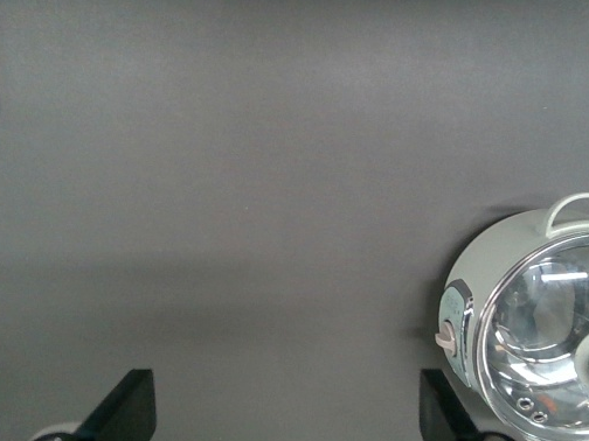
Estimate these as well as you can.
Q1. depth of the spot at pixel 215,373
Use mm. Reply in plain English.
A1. 604 mm from the camera.

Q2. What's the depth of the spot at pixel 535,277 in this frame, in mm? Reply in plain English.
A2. It's 530 mm away.

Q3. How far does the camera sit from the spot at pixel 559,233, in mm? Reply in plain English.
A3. It's about 442 mm away.

